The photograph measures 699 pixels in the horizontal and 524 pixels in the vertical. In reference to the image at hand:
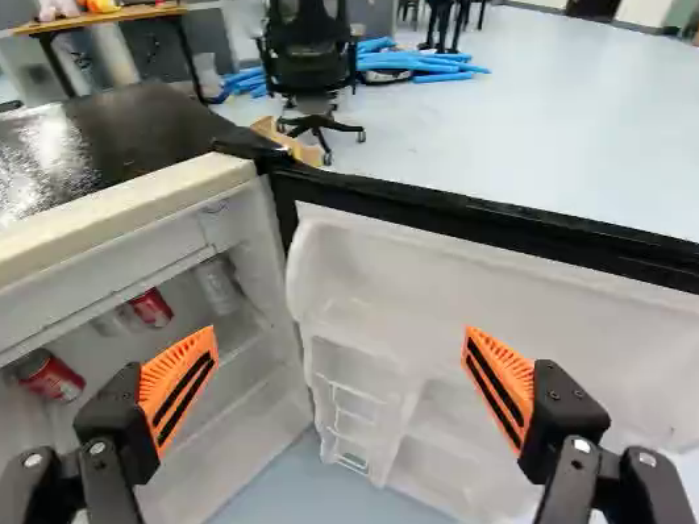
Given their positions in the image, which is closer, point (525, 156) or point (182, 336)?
point (182, 336)

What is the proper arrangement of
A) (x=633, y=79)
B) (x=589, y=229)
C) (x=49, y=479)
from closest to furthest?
(x=49, y=479), (x=589, y=229), (x=633, y=79)

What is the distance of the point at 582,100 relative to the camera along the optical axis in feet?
8.752

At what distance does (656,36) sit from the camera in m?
4.563

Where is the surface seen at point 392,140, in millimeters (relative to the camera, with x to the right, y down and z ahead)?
(288, -816, 2128)

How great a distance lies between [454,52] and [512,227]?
376.9cm

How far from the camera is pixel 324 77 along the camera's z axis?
175.2cm

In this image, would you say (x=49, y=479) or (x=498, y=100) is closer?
(x=49, y=479)

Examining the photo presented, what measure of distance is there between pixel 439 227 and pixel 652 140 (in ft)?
9.298

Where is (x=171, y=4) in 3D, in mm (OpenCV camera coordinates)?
(-1225, -1775, 2099)

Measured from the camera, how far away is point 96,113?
40.8cm

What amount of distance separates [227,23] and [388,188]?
3122 mm

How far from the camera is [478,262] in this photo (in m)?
0.284

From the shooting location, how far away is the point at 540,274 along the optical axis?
0.268 m

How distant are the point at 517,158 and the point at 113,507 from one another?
7.445 ft

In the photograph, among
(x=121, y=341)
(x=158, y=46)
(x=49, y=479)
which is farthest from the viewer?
(x=158, y=46)

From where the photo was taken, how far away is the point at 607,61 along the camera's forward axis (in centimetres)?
353.0

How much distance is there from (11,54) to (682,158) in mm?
4539

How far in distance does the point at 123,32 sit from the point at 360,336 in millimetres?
3123

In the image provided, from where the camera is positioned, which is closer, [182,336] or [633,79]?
[182,336]

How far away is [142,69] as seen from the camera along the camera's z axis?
96.87 inches

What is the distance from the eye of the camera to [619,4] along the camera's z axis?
16.448 ft

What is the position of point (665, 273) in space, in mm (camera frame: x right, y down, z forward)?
(227, 8, 231)
